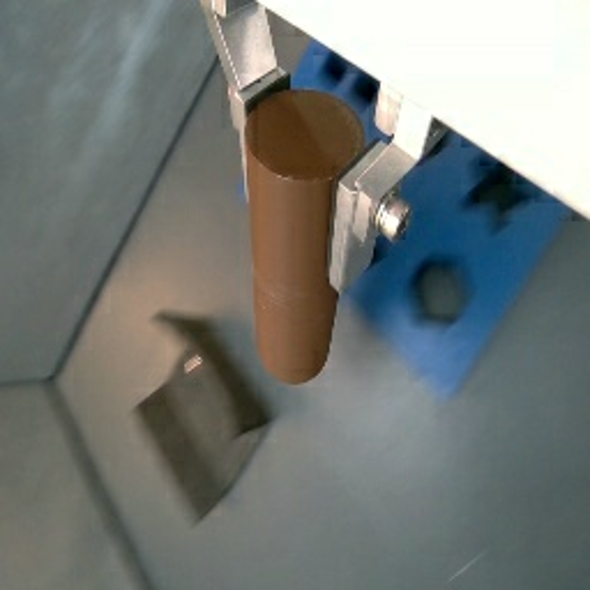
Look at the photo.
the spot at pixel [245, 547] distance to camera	370 mm.
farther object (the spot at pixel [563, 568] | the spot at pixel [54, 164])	The spot at pixel [54, 164].
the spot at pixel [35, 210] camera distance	435 mm.
